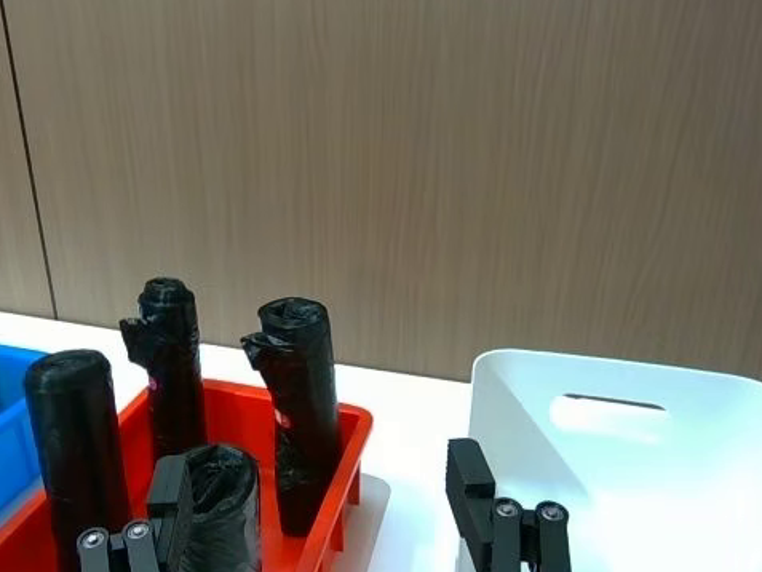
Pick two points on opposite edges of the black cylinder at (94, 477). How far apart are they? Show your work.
True size ≈ 4.3 cm
Endpoints: (43, 485), (124, 473)
Apparent size = sqrt((124 - 43)^2 + (485 - 473)^2) = 82 px
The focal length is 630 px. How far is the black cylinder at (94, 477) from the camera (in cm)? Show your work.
Distance from the camera = focal length * true size / apparent size = 630 * 4.3 / 82 = 33.0 cm
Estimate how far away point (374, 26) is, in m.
0.534
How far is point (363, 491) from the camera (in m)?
0.483
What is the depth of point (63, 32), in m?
0.622
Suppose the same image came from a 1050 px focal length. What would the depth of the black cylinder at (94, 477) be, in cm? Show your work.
Distance from the camera = focal length * true size / apparent size = 1050 * 4.3 / 82 = 55.1 cm
